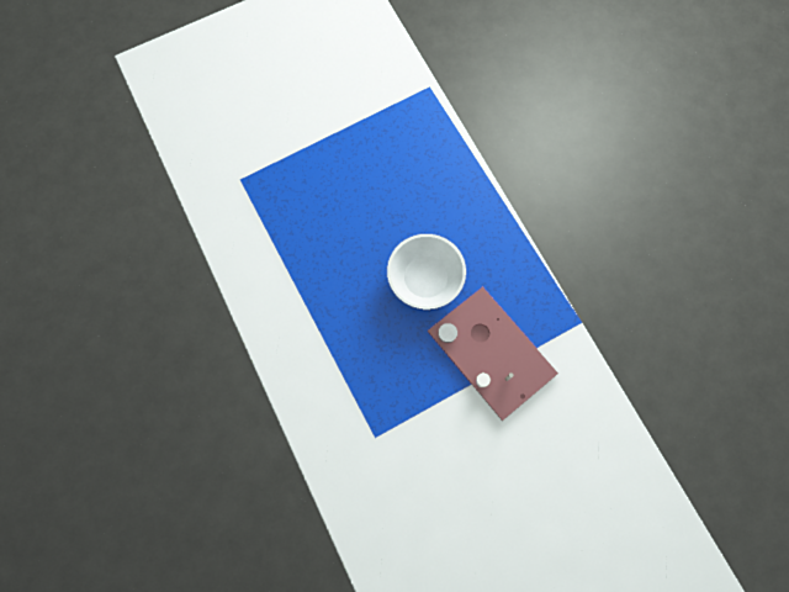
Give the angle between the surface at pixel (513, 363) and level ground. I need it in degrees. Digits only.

0

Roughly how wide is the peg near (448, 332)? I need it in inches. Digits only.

1.3

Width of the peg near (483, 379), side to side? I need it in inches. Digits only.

0.9

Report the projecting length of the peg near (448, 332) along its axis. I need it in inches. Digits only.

0.5

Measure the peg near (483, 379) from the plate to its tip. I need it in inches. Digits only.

0.7

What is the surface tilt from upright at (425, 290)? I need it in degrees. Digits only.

89

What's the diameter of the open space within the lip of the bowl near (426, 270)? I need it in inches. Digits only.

5.2

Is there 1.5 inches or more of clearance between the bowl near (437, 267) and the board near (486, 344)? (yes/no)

no

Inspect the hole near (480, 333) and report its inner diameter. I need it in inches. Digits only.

1.4

